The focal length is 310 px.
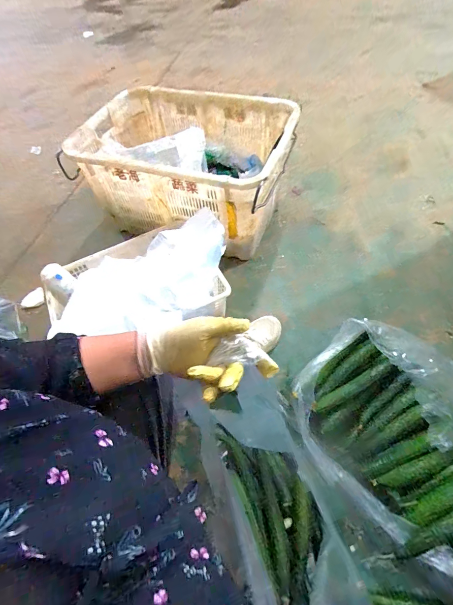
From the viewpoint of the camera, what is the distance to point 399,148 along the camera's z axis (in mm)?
1258

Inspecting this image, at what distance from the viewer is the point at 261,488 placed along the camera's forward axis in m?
0.682

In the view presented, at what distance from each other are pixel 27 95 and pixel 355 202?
185.4 cm

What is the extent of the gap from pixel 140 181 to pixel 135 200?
3.34 inches

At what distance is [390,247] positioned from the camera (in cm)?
111.7

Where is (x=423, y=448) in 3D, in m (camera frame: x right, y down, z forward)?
(0.420, 0.311, 0.650)

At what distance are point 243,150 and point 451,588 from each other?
1359mm

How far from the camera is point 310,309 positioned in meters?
0.969

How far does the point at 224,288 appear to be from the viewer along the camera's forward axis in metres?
0.858

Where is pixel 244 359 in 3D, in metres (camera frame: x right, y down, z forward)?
(0.023, 0.073, 0.391)

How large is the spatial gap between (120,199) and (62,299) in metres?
0.383

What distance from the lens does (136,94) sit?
110.2 centimetres

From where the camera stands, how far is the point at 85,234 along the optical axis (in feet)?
4.083

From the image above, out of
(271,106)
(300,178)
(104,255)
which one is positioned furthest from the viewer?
(300,178)

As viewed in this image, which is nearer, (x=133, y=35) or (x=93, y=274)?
(x=93, y=274)

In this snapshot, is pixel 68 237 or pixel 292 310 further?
pixel 68 237

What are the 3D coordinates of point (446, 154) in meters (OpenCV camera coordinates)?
(0.982, -0.659, 1.365)

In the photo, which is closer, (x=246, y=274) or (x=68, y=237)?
(x=246, y=274)

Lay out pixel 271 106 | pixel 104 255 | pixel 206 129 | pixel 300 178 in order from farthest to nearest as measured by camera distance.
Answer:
pixel 300 178 > pixel 206 129 > pixel 271 106 > pixel 104 255

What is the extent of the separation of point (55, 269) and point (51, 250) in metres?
0.554

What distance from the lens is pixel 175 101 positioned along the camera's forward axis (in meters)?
1.172

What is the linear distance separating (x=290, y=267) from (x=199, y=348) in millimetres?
774

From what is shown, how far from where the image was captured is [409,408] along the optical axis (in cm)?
71.7
